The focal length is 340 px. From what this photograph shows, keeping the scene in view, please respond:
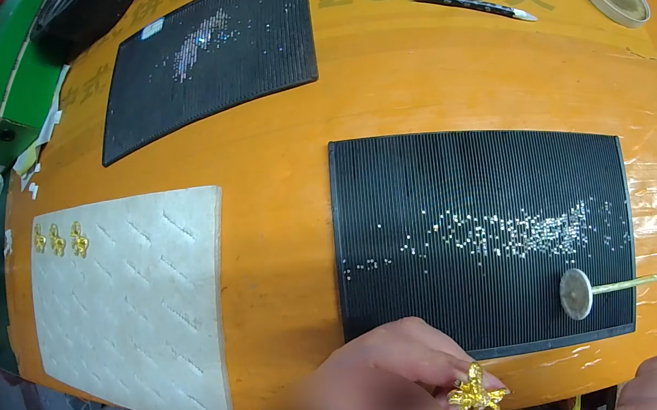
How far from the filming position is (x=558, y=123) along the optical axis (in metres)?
0.18

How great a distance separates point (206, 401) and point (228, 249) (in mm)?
106

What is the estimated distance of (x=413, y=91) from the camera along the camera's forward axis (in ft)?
0.67

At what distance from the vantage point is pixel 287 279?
0.20 m

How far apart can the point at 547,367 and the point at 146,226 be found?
0.947 feet

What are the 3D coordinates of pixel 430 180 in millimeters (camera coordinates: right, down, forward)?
(59, -15, 189)

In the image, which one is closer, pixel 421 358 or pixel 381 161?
pixel 421 358

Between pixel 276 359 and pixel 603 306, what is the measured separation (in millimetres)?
216

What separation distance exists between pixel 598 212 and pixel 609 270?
39 mm

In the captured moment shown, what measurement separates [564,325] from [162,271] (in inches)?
10.50

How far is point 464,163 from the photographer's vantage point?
18.7cm

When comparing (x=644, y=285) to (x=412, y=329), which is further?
(x=644, y=285)

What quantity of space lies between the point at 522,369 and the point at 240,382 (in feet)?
0.61

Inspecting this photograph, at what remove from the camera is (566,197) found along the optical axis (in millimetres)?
168

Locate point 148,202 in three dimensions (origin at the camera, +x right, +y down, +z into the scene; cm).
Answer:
(-13.2, -0.7, 21.9)

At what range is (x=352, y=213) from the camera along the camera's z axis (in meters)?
0.19

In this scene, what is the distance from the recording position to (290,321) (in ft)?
0.64

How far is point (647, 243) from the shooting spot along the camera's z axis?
15.3 cm

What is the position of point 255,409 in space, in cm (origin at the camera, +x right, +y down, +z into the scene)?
(-5.6, 13.4, 19.3)

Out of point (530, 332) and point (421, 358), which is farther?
point (530, 332)

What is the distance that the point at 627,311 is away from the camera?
0.14m
